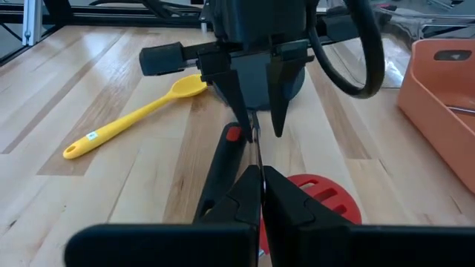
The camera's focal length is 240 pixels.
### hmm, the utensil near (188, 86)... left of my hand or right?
left

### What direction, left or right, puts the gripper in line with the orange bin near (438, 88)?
right

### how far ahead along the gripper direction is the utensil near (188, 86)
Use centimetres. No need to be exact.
24

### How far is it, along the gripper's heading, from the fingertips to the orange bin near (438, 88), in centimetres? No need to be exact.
24

